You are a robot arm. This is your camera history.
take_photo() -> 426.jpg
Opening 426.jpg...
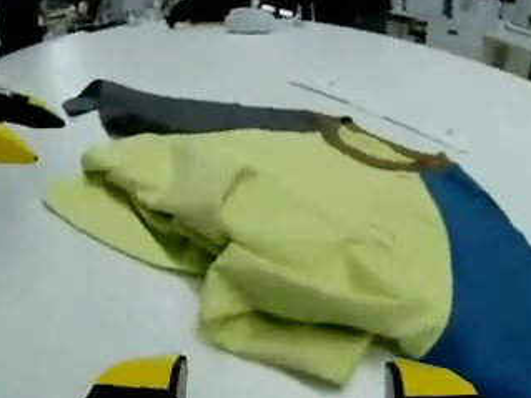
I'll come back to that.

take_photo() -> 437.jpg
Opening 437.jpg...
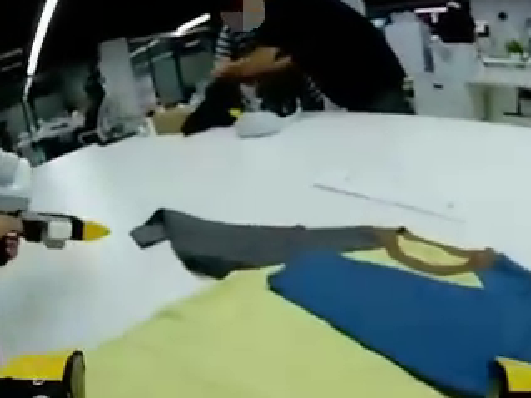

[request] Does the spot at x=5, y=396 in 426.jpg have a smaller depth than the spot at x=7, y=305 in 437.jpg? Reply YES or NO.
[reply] YES
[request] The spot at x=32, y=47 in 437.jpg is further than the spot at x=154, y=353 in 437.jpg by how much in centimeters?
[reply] 368.3 centimeters
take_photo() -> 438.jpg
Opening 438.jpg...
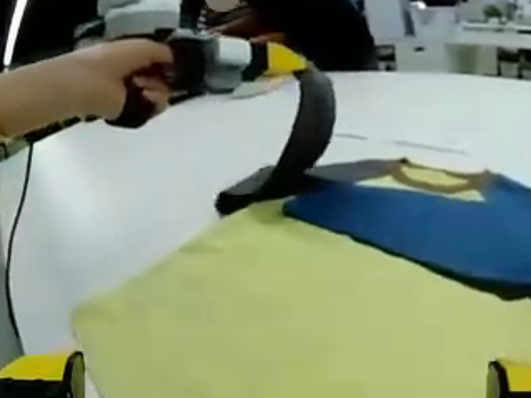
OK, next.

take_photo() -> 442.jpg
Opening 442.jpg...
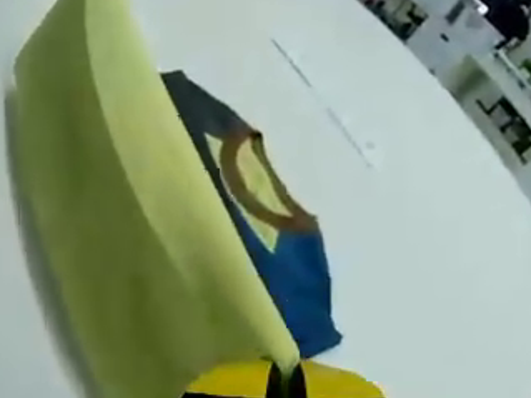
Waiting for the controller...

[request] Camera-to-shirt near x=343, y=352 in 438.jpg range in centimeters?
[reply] 21.8 centimeters
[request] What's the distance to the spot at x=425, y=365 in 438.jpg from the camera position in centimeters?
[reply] 19.0 centimeters
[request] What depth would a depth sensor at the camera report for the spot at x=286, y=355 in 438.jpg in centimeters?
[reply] 22.7 centimeters
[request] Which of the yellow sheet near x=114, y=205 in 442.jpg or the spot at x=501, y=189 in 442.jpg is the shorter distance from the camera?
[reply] the yellow sheet near x=114, y=205 in 442.jpg
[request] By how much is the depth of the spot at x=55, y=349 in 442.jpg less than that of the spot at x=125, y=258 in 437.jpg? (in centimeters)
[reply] 29.2 centimeters
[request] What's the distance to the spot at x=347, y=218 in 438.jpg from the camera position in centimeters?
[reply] 35.8 centimeters
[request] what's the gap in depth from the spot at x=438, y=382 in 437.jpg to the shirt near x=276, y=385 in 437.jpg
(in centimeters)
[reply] 3.7 centimeters
